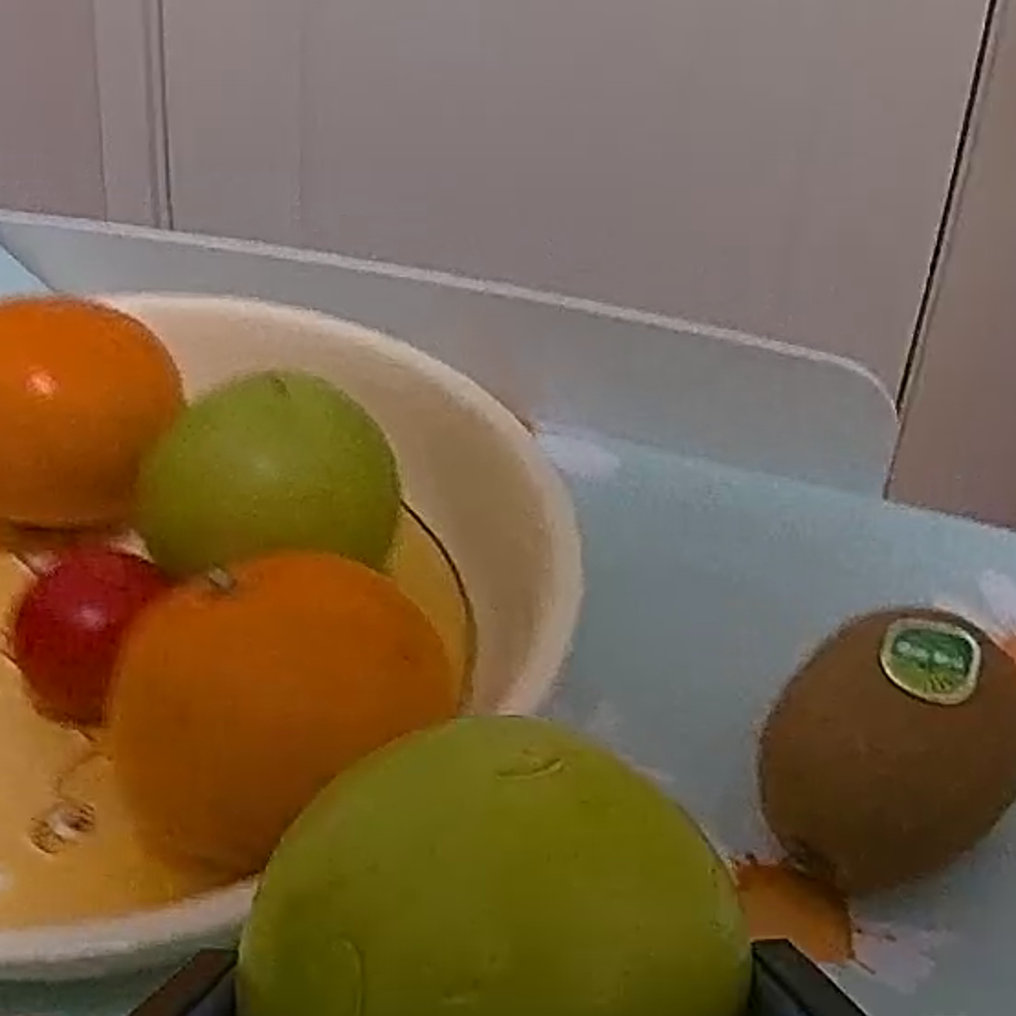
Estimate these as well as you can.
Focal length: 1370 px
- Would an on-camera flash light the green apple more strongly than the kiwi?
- yes
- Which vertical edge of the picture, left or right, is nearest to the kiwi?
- right
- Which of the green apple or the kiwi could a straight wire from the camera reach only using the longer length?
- the kiwi
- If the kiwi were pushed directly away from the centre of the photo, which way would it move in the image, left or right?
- right
